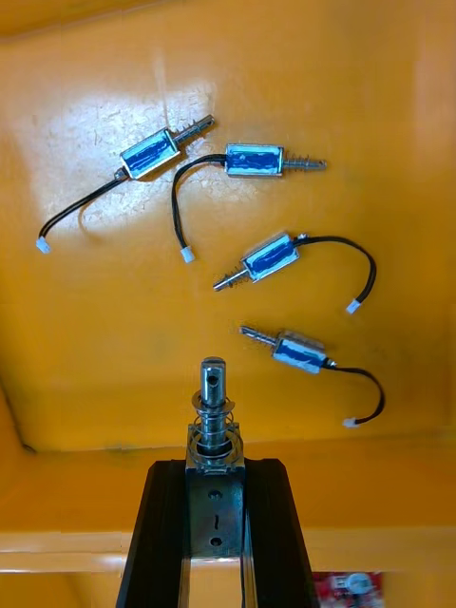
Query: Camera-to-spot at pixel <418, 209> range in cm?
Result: Looks like 20.4 centimetres.
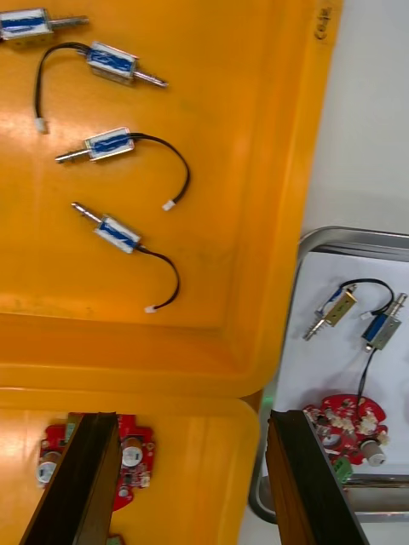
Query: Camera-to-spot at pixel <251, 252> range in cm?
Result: Looks like 23.4 centimetres.
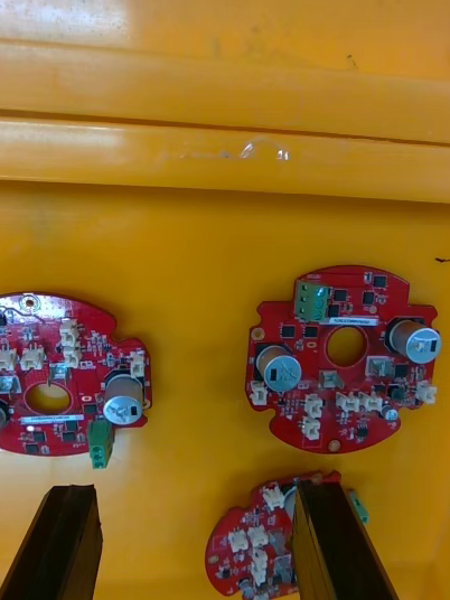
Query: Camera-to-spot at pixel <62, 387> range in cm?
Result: Looks like 19.2 centimetres.
